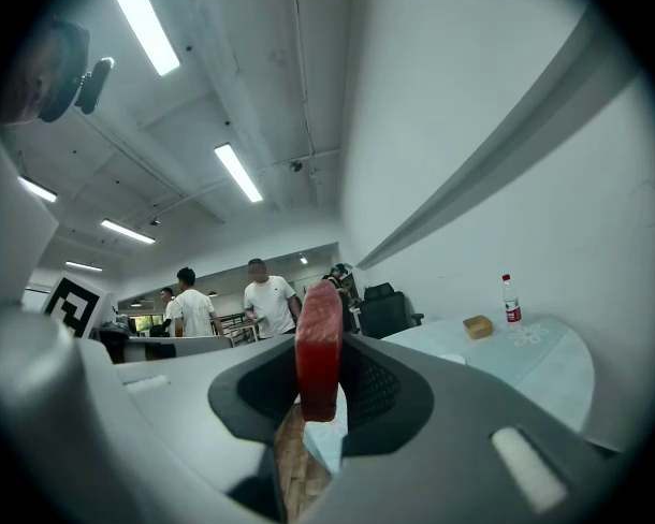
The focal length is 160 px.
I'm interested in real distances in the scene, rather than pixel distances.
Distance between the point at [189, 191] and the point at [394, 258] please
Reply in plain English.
Somewhere around 3.87m.
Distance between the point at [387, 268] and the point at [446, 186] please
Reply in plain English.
Somewhere around 1.55m.
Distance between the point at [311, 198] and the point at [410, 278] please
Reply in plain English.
Somewhere around 2.93m.
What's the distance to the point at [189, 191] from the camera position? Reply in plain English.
It's about 2.49m away.
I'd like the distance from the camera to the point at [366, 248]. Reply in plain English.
Maybe 2.35m.
